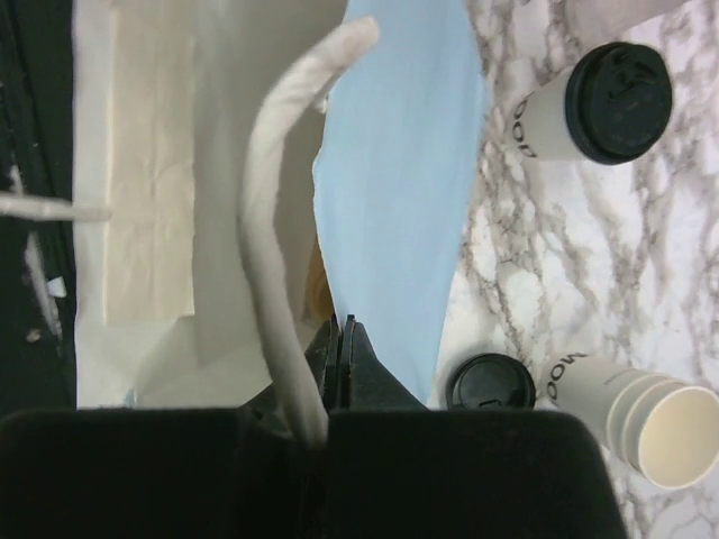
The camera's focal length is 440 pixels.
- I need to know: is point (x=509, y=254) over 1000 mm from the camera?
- Nope.
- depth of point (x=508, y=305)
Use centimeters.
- About 46.0 cm.
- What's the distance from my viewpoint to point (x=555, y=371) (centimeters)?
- The camera is 46.1 cm from point (x=555, y=371).
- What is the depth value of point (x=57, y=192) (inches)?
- Close to 13.6 in.
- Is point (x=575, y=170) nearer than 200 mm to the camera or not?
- Nope.
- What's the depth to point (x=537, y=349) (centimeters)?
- About 47.6 cm from the camera.
